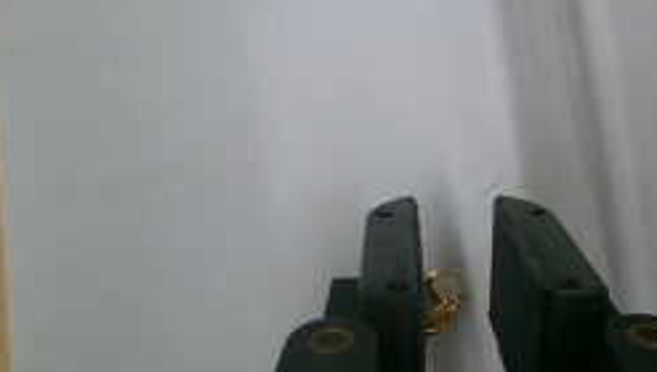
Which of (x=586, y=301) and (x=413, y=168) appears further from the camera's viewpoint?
(x=413, y=168)

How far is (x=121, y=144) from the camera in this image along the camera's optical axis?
13.9 centimetres

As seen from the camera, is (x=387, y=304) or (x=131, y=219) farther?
(x=131, y=219)

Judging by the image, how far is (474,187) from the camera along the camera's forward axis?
12.3 centimetres

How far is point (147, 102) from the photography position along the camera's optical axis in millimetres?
139

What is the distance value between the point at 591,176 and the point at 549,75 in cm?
2.4

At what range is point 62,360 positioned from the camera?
0.134 meters

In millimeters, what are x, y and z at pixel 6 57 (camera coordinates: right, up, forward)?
(-74, 30, 147)

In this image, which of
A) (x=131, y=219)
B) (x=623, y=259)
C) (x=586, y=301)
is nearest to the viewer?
(x=586, y=301)

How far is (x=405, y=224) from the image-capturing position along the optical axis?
0.088 m

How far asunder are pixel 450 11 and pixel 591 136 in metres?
0.042

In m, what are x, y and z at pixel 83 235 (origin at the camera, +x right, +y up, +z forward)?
(-0.054, -0.011, 0.138)

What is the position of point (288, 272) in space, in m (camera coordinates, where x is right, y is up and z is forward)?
(-0.008, -0.019, 0.128)

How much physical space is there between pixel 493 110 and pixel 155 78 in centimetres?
7.7

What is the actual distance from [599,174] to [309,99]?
0.066 m

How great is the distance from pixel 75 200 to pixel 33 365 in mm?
37

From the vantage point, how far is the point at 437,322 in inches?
4.62

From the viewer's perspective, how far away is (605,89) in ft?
0.394

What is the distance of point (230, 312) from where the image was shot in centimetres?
12.9

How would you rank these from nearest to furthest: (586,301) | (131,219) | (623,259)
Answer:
(586,301)
(623,259)
(131,219)

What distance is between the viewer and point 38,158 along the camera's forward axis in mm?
142

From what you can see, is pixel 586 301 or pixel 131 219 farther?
pixel 131 219

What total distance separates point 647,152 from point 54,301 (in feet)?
0.441
